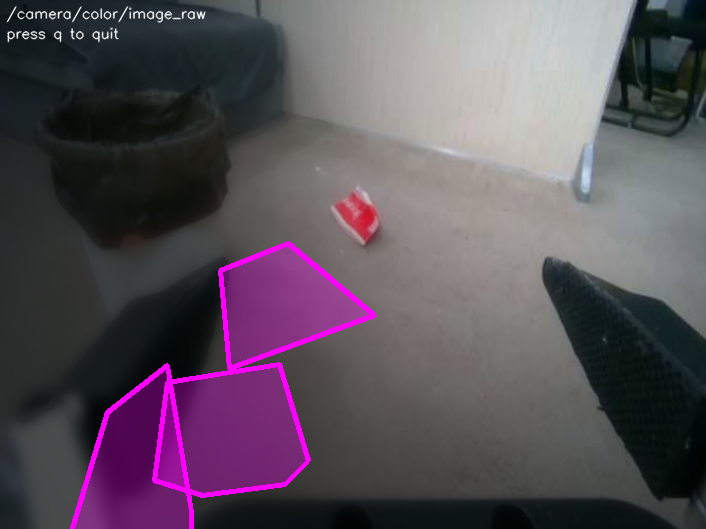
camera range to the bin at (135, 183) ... 48.0 centimetres
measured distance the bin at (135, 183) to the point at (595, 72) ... 140.7 centimetres
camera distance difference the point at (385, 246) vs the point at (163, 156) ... 42.9 centimetres
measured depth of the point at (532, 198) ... 123.6 centimetres
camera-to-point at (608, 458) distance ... 52.2 centimetres
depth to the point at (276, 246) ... 87.5 centimetres
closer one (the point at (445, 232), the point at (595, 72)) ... the point at (445, 232)
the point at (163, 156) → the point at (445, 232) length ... 72.5 centimetres
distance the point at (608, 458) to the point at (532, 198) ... 85.0 centimetres
